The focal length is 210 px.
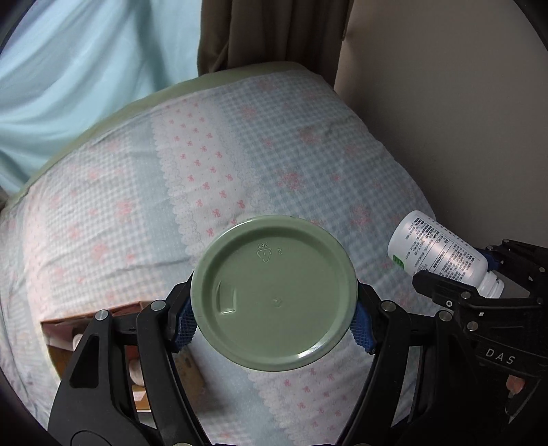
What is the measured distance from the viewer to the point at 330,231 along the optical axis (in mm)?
377

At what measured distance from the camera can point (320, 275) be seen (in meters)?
0.081

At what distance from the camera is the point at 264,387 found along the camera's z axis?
26.7 centimetres

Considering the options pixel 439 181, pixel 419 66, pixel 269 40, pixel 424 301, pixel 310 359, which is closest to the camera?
pixel 310 359

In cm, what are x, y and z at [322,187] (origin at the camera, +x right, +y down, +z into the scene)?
(9.4, -4.5, 40.9)

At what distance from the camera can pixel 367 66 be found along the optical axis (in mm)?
533

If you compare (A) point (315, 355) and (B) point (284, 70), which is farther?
(B) point (284, 70)

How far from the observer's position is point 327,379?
27.3 centimetres

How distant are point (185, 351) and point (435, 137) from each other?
30.04 inches

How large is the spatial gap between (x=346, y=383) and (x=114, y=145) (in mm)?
738

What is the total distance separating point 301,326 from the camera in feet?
0.249

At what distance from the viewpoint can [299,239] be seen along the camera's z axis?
82 mm

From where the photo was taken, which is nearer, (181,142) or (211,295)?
(211,295)

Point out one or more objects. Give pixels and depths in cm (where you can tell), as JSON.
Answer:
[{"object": "open box", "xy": [69, 336]}, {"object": "round green container", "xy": [274, 292], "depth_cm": 7.9}, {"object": "beige wall", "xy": [462, 120]}]

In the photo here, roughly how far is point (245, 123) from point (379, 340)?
480 millimetres

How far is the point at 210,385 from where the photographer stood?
260 mm

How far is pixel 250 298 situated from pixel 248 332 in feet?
0.049

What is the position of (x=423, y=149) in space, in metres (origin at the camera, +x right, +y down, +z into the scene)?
(0.446, -0.182, 0.498)
